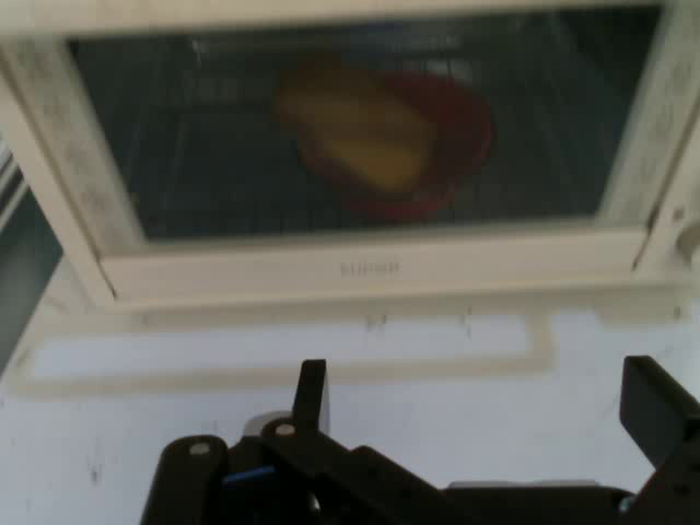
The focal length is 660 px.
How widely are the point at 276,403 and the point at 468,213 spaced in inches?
7.44

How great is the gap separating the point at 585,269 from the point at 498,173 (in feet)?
0.341

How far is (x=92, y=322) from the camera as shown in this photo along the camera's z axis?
0.527 metres

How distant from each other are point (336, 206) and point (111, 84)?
0.164m

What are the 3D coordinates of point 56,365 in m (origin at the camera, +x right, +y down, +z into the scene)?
(-0.221, 0.078, 0.501)

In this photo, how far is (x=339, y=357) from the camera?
1.596 ft

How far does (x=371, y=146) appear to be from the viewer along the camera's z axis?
432 millimetres

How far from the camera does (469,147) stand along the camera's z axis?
1.409 feet

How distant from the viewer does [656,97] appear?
382mm

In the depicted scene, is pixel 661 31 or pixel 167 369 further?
pixel 167 369

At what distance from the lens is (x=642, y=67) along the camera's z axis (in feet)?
1.224

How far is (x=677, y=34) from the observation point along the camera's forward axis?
1.154ft

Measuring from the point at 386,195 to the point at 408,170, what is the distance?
0.082ft

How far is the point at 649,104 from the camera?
387 millimetres

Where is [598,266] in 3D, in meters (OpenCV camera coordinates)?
(0.178, 0.003, 0.479)

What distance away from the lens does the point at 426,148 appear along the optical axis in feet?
1.418

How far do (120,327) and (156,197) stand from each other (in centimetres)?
13.2

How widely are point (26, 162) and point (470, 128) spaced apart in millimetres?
266

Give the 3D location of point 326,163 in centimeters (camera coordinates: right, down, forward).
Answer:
(-1.6, -6.6, 44.1)
